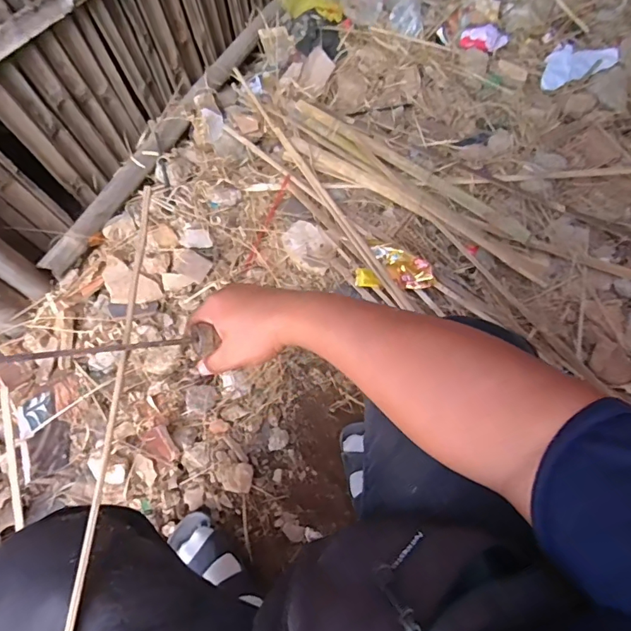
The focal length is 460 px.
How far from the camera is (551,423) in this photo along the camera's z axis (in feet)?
0.998

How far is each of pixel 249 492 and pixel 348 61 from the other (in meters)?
0.972

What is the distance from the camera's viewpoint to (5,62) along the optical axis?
65.9 centimetres

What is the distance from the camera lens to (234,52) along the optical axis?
1061mm

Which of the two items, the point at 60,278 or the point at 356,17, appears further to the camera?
the point at 356,17

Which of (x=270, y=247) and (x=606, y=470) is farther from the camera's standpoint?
(x=270, y=247)

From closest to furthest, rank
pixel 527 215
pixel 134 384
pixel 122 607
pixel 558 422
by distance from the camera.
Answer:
pixel 558 422 → pixel 122 607 → pixel 134 384 → pixel 527 215

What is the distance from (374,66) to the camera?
1070 mm

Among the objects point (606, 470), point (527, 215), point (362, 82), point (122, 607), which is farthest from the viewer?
point (362, 82)

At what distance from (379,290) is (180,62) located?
0.640 metres

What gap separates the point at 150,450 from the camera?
2.502 ft

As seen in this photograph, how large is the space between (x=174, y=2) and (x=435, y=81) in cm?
57.9

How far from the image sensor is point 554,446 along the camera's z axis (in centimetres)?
30.1

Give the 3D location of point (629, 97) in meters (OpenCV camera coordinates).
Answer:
(0.694, -0.483, 1.018)

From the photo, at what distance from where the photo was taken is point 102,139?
0.855 m

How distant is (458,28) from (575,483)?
118.6cm

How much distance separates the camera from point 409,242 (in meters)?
0.914

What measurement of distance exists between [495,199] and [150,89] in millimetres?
736

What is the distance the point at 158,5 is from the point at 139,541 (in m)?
0.906

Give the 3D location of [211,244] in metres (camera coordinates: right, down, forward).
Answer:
(-0.201, -0.137, 0.881)

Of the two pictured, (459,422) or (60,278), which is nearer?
(459,422)

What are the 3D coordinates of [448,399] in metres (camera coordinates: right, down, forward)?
(0.097, 0.061, 0.340)

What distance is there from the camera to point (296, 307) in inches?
15.99
